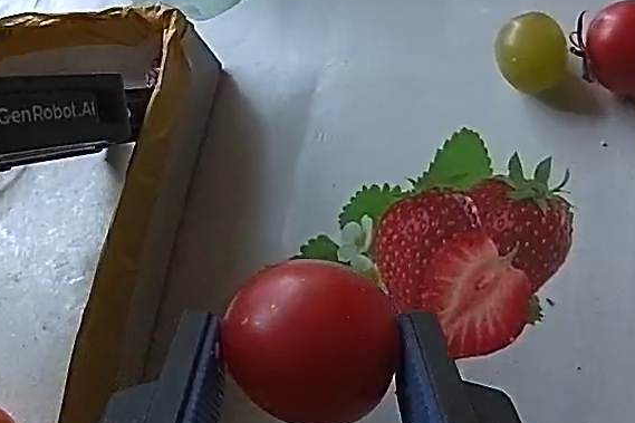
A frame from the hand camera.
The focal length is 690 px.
Operator: How far is the small red tomato at (308, 334) from me, looking through this camera (inches)?
Robot: 4.2 in
Operator: So how far is the green grape at (531, 53) from the small red tomato at (308, 334) (inches)?
Robot: 5.3 in
Operator: Determine whether the small red tomato at (308, 334) is wider than 0.5 in. (yes/no)
Robot: Yes
Operator: what is distance of the green grape at (531, 53) to the camera
I need it in inches.
Robot: 8.1 in
